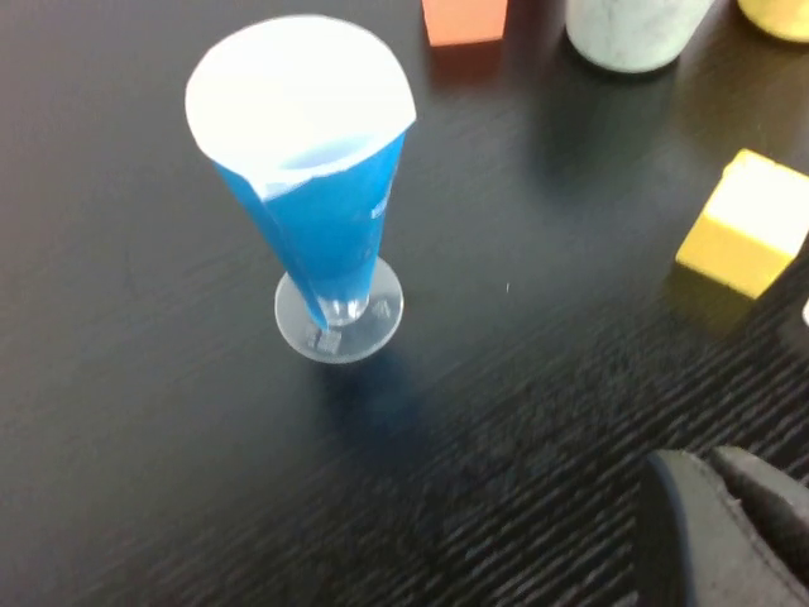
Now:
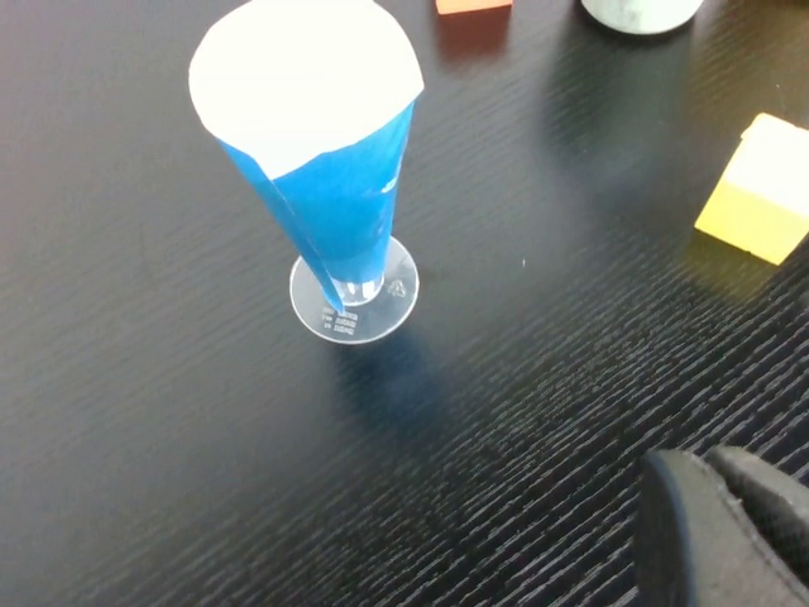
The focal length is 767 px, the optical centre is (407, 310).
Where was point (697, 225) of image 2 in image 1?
[677, 258]
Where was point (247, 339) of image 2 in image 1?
[231, 355]
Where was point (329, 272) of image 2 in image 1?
[315, 291]
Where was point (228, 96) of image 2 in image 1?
[223, 115]
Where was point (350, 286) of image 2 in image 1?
[335, 305]
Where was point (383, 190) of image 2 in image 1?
[372, 213]
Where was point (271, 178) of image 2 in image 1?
[262, 200]
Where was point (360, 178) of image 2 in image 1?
[350, 199]
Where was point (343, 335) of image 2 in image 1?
[326, 354]
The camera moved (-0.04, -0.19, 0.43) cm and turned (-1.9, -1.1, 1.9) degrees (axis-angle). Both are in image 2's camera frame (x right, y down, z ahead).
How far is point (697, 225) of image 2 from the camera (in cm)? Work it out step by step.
In image 1: (677, 258)
Lens distortion: small
With the camera's turn undone = (677, 258) rotated by (1.9, 1.1, -1.9) degrees = (692, 223)
Shift in x = 692 - 697 = -5 px, too small to triangulate
Estimated depth: about 32.0 cm
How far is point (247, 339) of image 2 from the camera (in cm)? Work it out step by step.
In image 1: (231, 355)
Lens distortion: small
With the camera's turn undone = (231, 355) rotated by (1.9, 1.1, -1.9) degrees = (248, 335)
Shift in y = 335 - 339 = -4 px, too small to triangulate
Estimated depth: about 30.7 cm
